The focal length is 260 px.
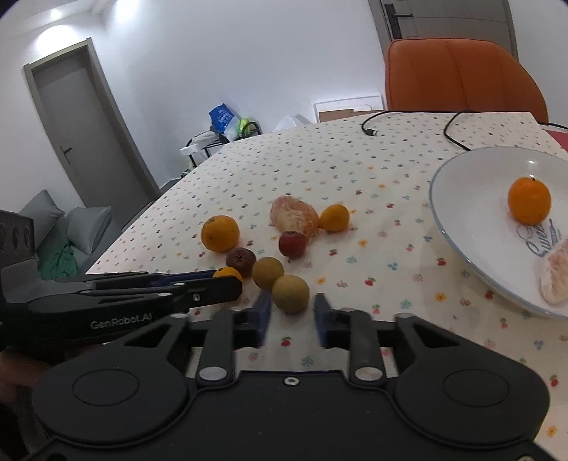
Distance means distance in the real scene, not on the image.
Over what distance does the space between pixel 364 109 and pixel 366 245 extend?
5.188ft

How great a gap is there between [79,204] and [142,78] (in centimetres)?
130.2

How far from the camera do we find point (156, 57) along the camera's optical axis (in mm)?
1693

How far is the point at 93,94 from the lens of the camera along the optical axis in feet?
5.941

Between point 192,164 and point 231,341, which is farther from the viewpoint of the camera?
point 192,164

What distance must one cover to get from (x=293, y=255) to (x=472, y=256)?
0.142 meters

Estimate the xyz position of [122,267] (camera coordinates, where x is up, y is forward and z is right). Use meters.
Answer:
(-0.045, 0.309, -0.232)

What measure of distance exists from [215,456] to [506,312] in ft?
0.584

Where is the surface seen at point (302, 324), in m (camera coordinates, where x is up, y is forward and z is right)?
(-0.061, 0.171, 0.007)

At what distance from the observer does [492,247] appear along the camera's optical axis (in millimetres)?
161

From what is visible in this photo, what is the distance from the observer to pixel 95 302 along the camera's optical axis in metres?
0.102

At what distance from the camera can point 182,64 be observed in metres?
1.695

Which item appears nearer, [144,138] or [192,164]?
[192,164]

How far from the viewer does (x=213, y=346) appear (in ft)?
0.224

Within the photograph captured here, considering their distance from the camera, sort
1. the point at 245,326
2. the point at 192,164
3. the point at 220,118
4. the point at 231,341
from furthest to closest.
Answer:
the point at 192,164, the point at 220,118, the point at 245,326, the point at 231,341

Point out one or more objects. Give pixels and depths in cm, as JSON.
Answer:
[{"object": "brownish-green fruit", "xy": [290, 293], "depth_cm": 17.1}]

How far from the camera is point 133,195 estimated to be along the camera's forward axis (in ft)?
7.994

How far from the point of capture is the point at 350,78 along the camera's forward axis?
144.4cm
